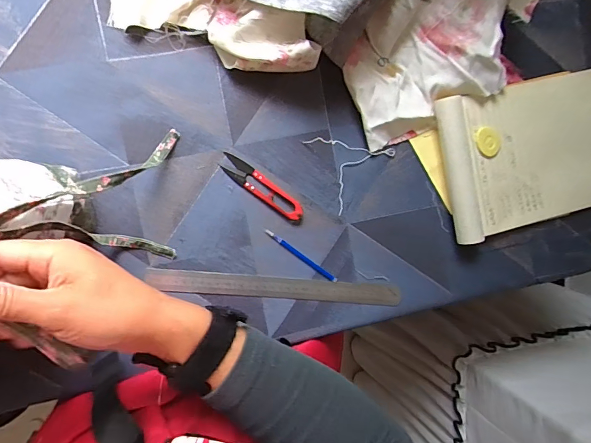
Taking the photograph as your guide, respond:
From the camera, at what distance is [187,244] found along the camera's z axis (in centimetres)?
49.2

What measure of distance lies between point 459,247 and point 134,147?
0.432 m

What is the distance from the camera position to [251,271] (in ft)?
1.673

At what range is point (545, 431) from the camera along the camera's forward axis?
636mm

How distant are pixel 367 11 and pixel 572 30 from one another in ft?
1.015

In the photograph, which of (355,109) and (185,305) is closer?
(185,305)

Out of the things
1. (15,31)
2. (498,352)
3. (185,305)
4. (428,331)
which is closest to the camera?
(185,305)

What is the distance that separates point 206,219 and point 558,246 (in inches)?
18.60

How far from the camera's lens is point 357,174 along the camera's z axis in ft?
1.716

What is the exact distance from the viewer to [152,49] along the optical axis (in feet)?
1.555

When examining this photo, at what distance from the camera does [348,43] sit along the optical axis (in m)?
0.488

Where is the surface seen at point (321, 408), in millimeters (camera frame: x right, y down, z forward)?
(19, 138, 301)

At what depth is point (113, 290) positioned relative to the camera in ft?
0.840

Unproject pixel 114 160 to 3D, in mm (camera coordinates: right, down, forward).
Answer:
(-212, -72, 468)

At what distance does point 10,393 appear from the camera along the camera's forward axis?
46.2 cm

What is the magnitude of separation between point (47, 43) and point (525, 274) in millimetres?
666

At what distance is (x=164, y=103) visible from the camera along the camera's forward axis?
481 mm

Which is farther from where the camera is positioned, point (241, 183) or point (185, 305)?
point (241, 183)

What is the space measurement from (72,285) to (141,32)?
341mm

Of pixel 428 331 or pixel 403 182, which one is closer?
pixel 403 182

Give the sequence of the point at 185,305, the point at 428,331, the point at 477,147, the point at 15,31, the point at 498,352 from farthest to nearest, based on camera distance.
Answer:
the point at 428,331, the point at 498,352, the point at 477,147, the point at 15,31, the point at 185,305

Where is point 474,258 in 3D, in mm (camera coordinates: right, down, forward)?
(239, 50, 554)

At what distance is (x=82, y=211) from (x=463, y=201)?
1.493 ft
